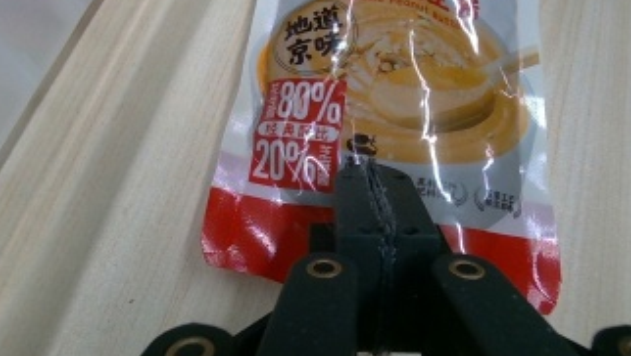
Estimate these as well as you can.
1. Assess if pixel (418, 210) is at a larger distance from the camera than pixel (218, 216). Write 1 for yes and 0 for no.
0
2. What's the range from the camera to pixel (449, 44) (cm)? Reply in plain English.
The distance from the camera to pixel (449, 44) is 11.8 centimetres.
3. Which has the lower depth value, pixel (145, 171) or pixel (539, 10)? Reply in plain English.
When pixel (145, 171) and pixel (539, 10) are compared by distance to the camera, the closer is pixel (145, 171).
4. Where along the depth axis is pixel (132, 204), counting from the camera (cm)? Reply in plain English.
Pixel (132, 204) lies at roughly 11.3 centimetres from the camera.
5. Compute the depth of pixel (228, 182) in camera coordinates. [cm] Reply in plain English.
From the lens, pixel (228, 182) is about 11.0 centimetres away.
